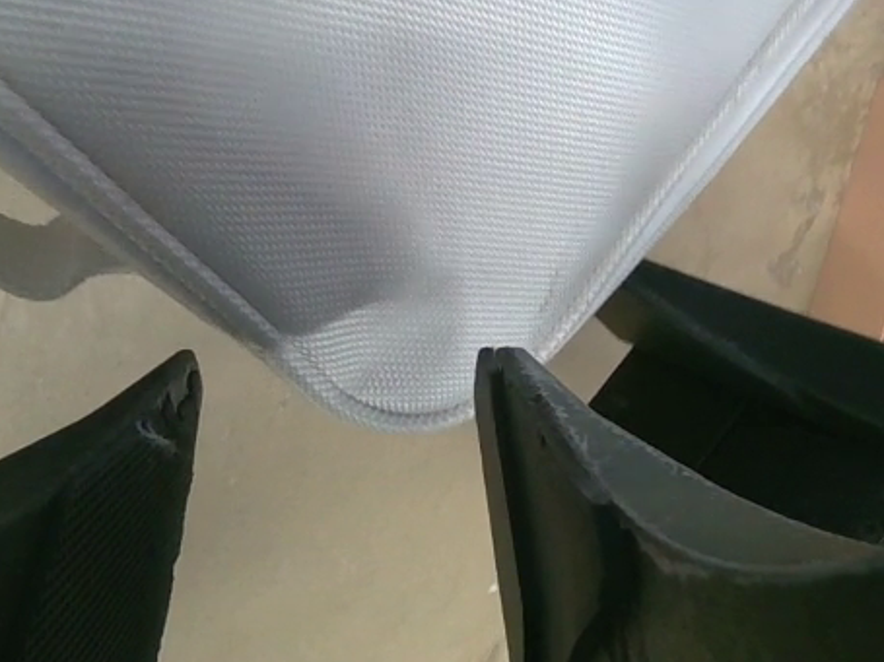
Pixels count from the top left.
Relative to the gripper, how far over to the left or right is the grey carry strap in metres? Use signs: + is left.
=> 0.085
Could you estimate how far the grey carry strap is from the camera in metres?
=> 0.212
